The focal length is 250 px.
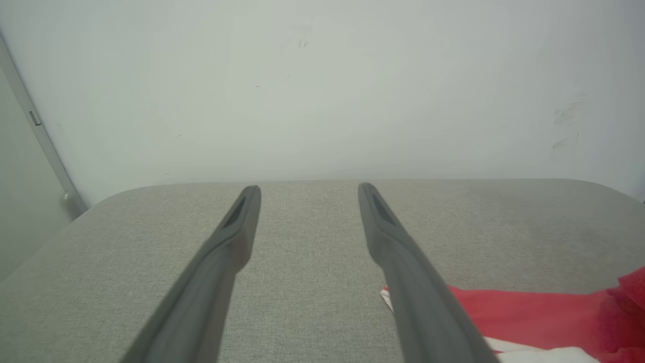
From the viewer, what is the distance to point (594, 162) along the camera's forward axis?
74.6 cm

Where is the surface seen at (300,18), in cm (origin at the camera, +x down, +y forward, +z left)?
(-33.3, 52.9, 4.5)

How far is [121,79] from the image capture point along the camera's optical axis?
0.56 metres

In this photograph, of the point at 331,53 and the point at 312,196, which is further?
the point at 331,53

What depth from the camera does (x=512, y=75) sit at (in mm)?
610

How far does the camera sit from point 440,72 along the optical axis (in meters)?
0.59

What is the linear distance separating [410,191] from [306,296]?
0.29 metres

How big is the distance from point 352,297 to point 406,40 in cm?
55.1

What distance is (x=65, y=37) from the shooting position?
1.686 feet

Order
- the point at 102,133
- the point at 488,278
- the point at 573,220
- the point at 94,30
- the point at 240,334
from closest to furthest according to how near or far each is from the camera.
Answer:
the point at 240,334 → the point at 488,278 → the point at 573,220 → the point at 94,30 → the point at 102,133

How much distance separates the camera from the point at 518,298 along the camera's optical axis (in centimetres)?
26.0

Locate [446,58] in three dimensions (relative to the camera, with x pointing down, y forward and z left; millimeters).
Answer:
(-272, 581, -298)

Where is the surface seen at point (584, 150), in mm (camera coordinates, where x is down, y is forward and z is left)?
(-66, 725, -814)

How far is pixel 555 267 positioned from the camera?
29.9cm

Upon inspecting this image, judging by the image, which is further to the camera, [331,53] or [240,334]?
[331,53]

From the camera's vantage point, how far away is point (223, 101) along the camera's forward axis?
0.60 m

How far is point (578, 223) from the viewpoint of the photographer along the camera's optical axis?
0.38 meters

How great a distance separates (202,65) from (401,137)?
522mm

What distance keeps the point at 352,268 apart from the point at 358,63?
1.530 feet

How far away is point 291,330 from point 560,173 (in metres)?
0.95

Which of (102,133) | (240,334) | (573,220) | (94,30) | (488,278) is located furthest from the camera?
(102,133)

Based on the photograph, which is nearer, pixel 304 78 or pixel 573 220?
pixel 573 220

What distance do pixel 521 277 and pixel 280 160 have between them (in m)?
0.55
